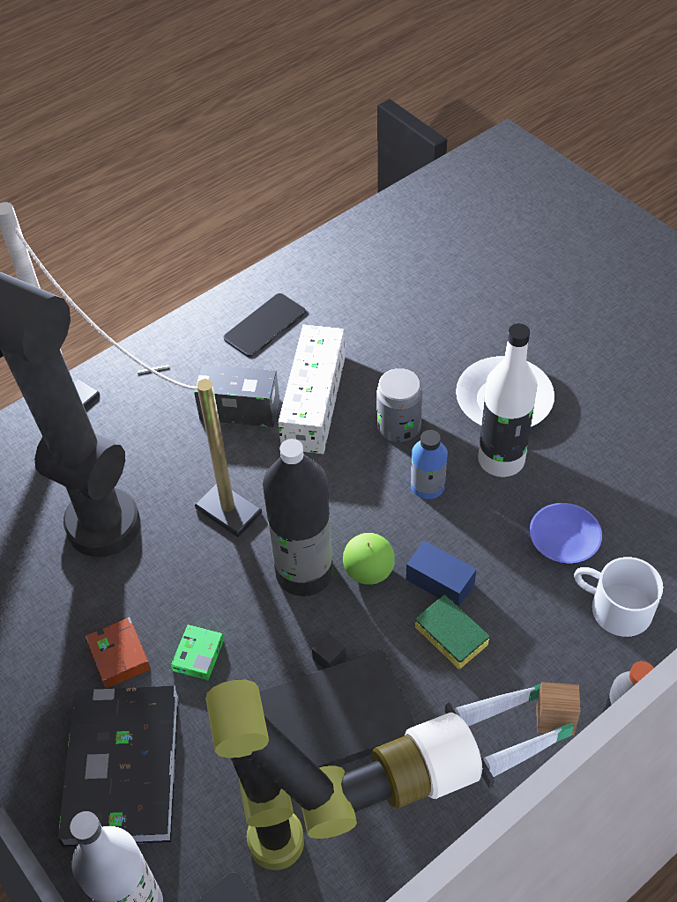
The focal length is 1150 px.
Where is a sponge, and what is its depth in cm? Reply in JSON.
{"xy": [451, 632], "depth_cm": 164.8}
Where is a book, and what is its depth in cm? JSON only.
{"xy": [122, 761], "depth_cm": 154.3}
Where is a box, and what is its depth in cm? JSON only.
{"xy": [242, 395], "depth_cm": 186.4}
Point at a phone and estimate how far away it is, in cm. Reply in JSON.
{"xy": [264, 324], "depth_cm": 204.7}
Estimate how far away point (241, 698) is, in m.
1.168
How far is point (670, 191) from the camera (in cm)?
315.1
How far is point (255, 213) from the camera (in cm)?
314.9
